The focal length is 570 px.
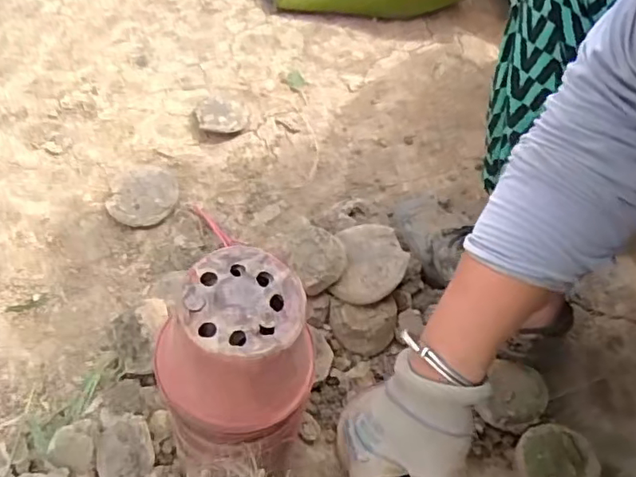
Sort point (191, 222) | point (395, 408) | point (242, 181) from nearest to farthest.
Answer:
point (395, 408)
point (191, 222)
point (242, 181)

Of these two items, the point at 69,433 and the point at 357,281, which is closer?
the point at 69,433

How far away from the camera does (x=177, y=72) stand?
89.2 centimetres

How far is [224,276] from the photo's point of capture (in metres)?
0.322

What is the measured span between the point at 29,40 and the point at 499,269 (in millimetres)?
881

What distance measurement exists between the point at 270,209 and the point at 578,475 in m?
0.425

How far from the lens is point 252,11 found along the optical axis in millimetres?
1010

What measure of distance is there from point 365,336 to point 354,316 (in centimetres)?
2.3

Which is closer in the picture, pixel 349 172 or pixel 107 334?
pixel 107 334

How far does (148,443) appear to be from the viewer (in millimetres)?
487

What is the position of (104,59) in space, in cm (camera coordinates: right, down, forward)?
(-33.5, -28.1, 90.0)

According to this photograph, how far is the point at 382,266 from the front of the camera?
0.595 meters

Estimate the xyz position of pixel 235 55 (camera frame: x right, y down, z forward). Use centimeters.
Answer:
(-13.3, -29.6, 92.8)

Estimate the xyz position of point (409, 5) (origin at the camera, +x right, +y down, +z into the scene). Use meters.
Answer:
(0.162, -0.410, 1.013)

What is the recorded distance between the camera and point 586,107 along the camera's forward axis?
32.6cm

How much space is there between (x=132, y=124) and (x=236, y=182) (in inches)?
7.47

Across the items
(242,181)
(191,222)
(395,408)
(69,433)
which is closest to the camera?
(395,408)

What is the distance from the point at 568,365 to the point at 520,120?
0.279 meters

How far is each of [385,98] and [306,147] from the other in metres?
0.173

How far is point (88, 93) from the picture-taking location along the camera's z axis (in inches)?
33.21

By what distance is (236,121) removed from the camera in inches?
31.17

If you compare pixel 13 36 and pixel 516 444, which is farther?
pixel 13 36

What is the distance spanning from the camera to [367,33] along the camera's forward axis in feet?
3.259
